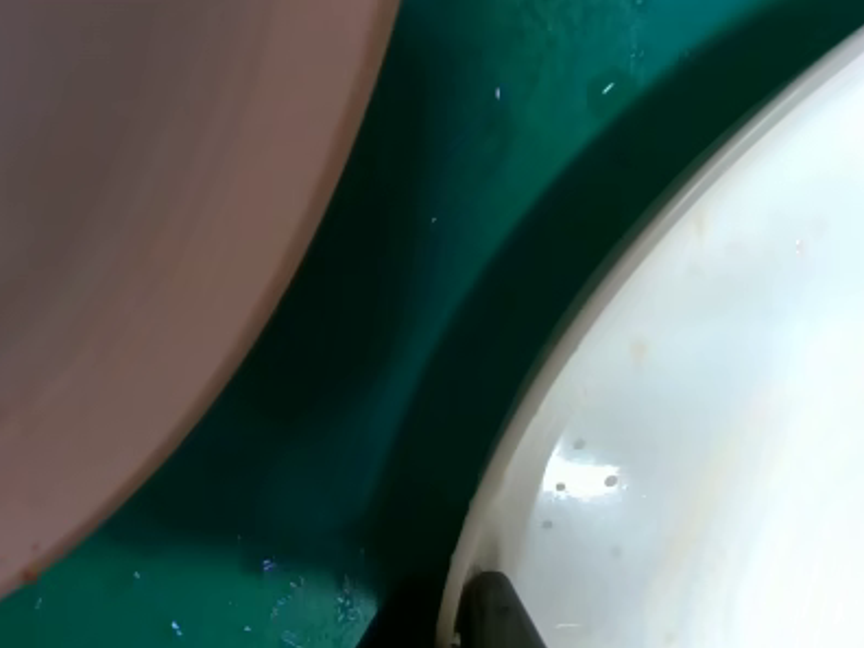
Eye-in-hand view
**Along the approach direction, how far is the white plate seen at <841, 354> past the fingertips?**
Approximately 1.4 cm.

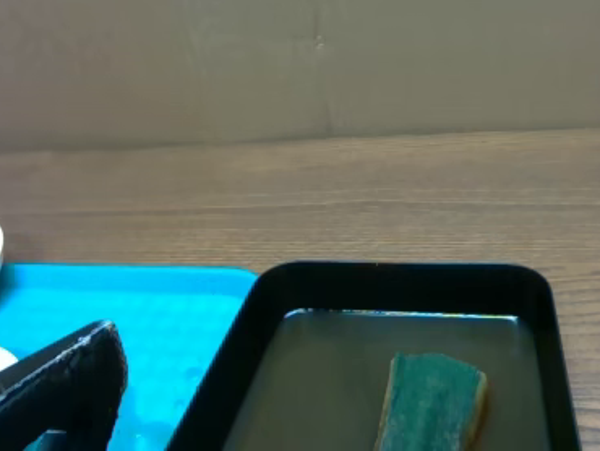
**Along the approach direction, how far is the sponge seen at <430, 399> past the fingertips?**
Approximately 11.6 cm.

